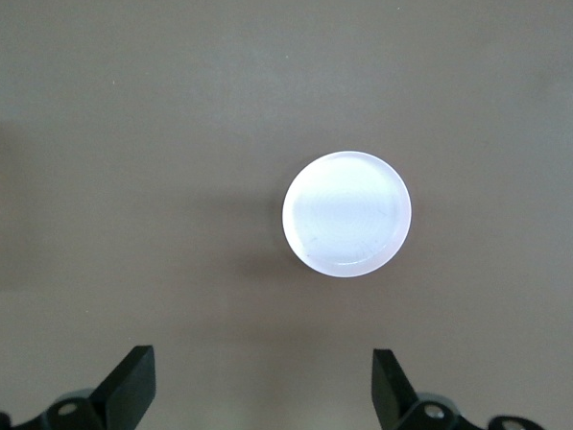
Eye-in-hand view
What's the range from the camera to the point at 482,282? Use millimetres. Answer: approximately 572 millimetres
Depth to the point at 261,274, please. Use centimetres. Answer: approximately 57.2 centimetres
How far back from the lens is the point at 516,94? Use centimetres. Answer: approximately 51.4 centimetres
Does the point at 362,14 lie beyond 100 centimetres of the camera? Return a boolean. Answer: false
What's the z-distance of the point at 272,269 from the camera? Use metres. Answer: approximately 0.570 metres
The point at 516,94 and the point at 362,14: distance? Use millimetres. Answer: approximately 243 millimetres
